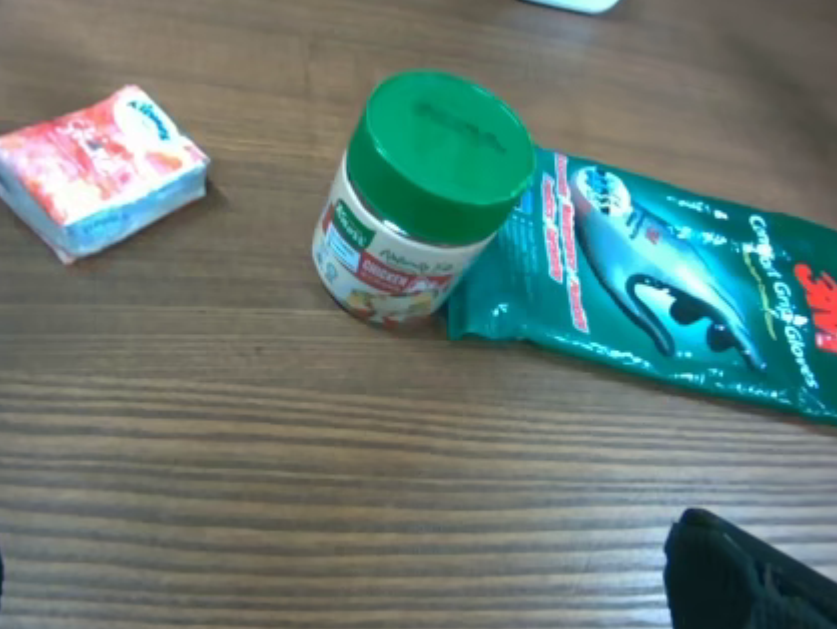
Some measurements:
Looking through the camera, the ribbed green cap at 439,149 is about 8.9in away.
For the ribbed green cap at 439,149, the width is 2.4in.
